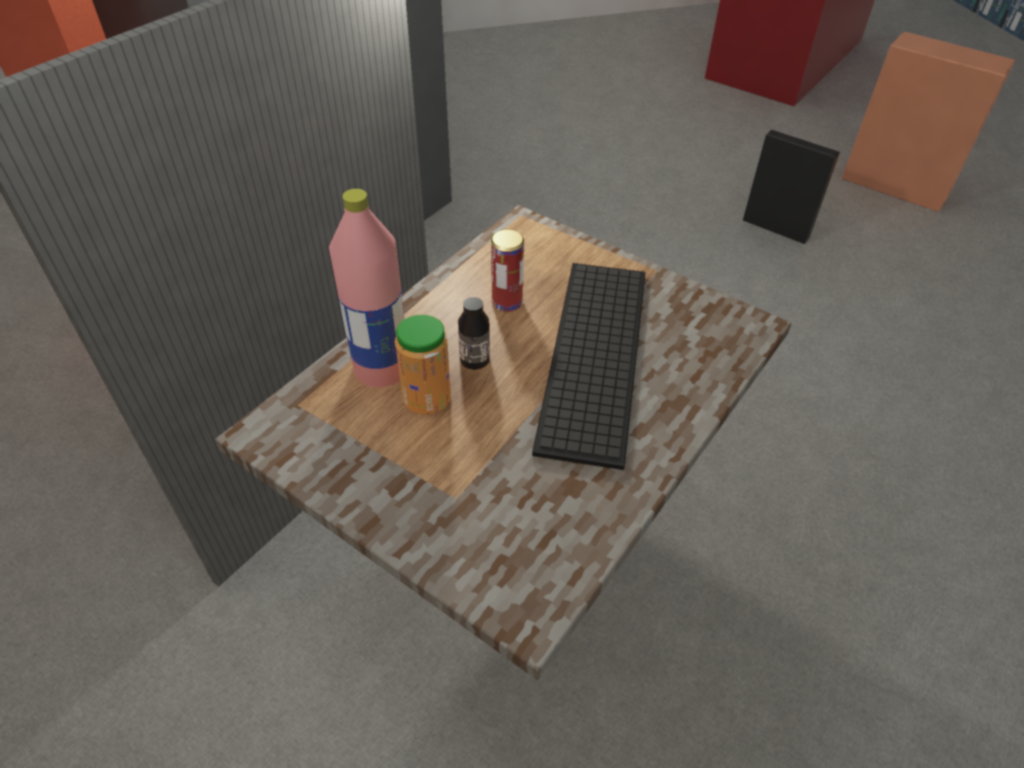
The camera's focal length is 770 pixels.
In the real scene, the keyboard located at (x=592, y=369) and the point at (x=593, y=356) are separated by 26 millimetres, point to point.
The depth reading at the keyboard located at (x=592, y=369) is 1192 millimetres.
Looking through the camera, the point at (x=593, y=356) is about 1207 millimetres away.
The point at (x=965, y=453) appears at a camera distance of 2014 millimetres.
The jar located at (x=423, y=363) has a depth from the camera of 1059 millimetres.
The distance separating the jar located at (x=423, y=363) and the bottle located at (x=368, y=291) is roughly 122 millimetres.
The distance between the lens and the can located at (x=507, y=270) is 1232 millimetres.
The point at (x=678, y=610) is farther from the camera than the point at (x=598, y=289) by 385 millimetres.
